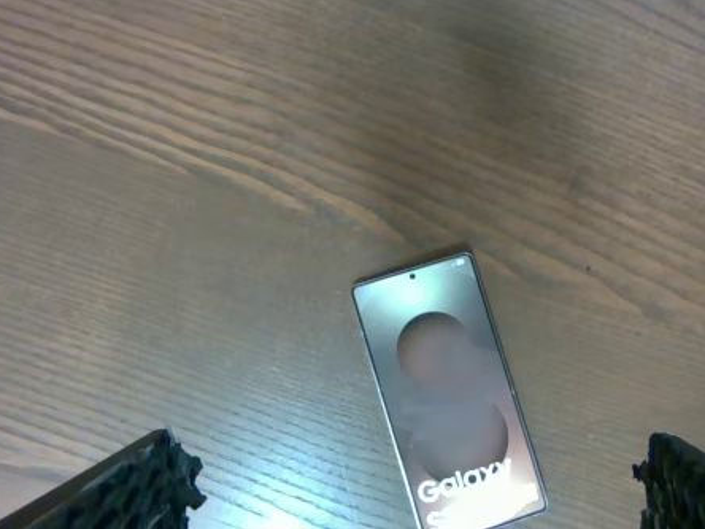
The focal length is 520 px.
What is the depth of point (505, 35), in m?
0.349
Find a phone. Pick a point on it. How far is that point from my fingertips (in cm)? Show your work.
Where the fingertips would meet: at (424, 464), depth ≈ 9.5 cm
Phone: at (448, 397), depth ≈ 31.0 cm
Forward = object depth − fingertip depth = 31.0 − 9.5 = 21.5 cm
Right of the fingertips ≈ 1.2 cm
Down from the fingertips ≈ 3.6 cm
Total distance = √(forward² + right² + down²) = √(21.5² + 1.2² + 3.6²) = 21.8 cm
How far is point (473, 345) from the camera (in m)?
0.314
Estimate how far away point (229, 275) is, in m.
0.313
